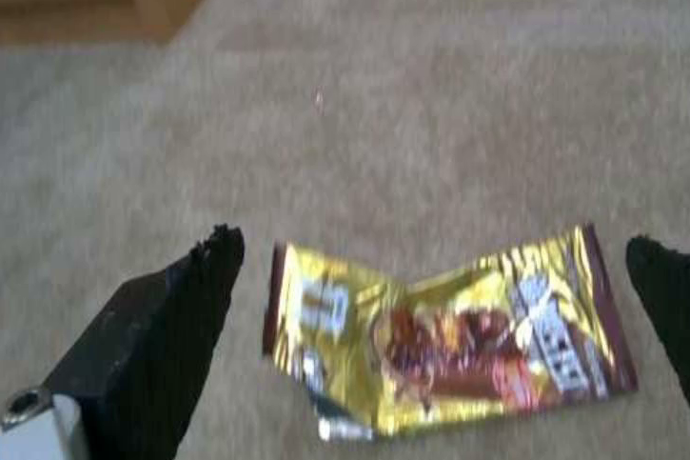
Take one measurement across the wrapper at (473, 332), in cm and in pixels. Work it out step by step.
Actual size ≈ 19.7 cm
Opposite edges: (262, 344), (621, 324)
Size in the image = √((621 - 262)² + (344 - 324)²) = 360 px
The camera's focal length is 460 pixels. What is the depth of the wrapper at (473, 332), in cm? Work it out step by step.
Distance from the camera = focal length · actual size / size in the image = 460 · 19.7 / 360 = 25.2 cm
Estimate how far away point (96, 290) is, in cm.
37.7
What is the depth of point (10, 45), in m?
0.704
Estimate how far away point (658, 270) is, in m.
0.106
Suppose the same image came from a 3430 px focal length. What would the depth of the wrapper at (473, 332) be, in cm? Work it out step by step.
Distance from the camera = focal length · actual size / size in the image = 3430 · 19.7 / 360 = 187.7 cm
